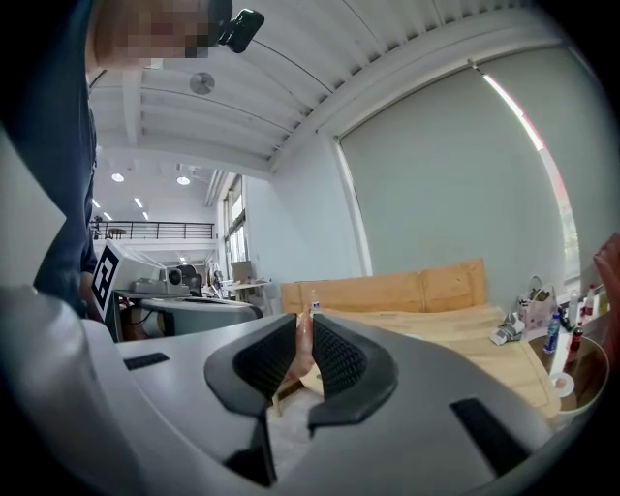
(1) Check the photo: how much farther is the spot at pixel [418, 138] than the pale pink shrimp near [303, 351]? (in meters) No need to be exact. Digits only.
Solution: 0.9
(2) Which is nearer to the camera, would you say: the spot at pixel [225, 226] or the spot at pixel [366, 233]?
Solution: spot at pixel [366, 233]
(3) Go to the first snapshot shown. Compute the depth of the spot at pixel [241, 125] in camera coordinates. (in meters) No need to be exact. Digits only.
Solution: 1.5
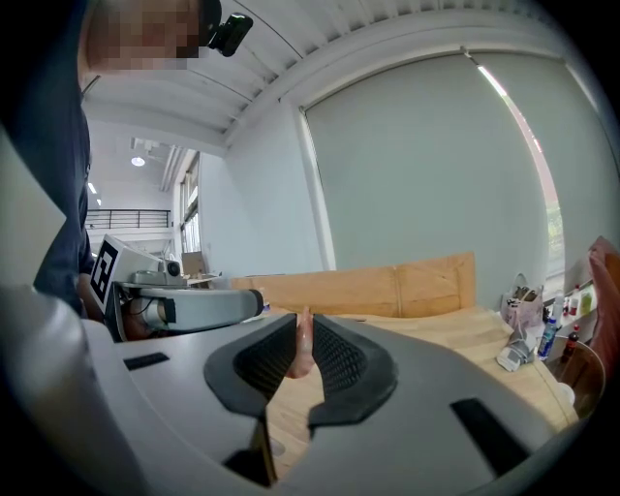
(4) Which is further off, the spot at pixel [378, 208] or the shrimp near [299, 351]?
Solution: spot at pixel [378, 208]
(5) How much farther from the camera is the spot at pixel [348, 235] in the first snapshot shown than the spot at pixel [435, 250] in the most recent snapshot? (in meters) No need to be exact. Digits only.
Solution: 0.5
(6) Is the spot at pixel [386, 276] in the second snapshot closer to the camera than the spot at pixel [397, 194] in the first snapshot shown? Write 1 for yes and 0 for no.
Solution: 1
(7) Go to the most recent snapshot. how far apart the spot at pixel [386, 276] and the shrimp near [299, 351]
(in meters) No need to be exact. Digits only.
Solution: 0.8
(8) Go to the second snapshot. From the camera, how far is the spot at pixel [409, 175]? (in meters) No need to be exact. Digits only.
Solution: 0.8
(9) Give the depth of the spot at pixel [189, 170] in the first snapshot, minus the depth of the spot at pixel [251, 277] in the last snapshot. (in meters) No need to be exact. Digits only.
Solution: 3.7
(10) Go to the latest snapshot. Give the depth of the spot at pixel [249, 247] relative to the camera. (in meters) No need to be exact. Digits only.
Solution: 1.5
